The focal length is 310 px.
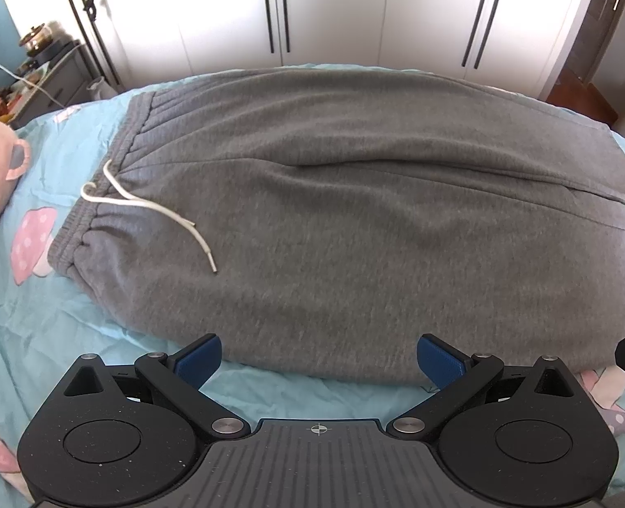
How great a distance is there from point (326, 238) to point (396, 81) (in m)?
0.317

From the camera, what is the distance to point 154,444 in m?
0.049

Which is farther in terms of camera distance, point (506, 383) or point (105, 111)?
point (105, 111)

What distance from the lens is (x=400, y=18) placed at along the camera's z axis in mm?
895

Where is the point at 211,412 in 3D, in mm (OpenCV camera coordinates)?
(-25, 38, 65)

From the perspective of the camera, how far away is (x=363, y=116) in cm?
38.3

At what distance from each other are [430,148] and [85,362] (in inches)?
13.83

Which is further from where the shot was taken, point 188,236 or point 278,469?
point 188,236

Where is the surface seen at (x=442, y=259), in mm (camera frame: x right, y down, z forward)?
(124, 4, 276)

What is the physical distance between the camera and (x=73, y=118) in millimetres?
460

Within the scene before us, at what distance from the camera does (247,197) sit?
316 mm

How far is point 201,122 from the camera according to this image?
14.39 inches

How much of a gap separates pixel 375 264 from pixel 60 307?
38.6 centimetres

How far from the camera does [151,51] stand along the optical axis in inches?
38.93

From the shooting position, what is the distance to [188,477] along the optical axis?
0.043 meters

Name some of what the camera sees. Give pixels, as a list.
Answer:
- cord (151, 205)

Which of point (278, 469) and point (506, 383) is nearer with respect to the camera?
point (278, 469)

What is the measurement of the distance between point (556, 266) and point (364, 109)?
321 mm
